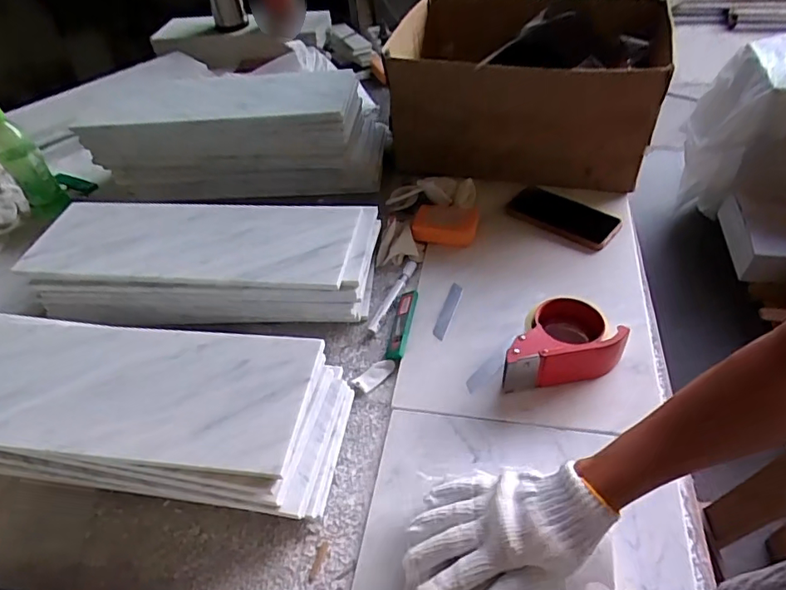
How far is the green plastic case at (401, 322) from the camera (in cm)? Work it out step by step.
Opposite edges: (409, 291), (393, 360)
Actual span across the line of sight ≈ 9.4 cm
Span in pixels = √((409 − 393)² + (360 − 291)²) = 71 px
Focal length ≈ 530 px
Distance from the camera = focal length × actual span / span in pixels = 530 × 9.4 / 71 = 70.2 cm
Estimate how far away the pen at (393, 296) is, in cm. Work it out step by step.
Opposite edges: (415, 261), (370, 333)
Actual span across the line of sight ≈ 12.0 cm
Span in pixels = √((415 − 370)² + (333 − 261)²) = 85 px
Distance from the camera = focal length × actual span / span in pixels = 530 × 12.0 / 85 = 74.8 cm
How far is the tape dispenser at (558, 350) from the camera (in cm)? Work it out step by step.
Opposite edges: (507, 350), (630, 331)
Actual span across the line of sight ≈ 14.8 cm
Span in pixels = √((630 − 507)² + (350 − 331)²) = 124 px
Distance from the camera = focal length × actual span / span in pixels = 530 × 14.8 / 124 = 63.3 cm
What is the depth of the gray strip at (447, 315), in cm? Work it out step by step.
Opposite edges: (459, 284), (436, 338)
Actual span across the line of sight ≈ 7.7 cm
Span in pixels = √((459 − 436)² + (338 − 284)²) = 59 px
Distance from the camera = focal length × actual span / span in pixels = 530 × 7.7 / 59 = 69.2 cm
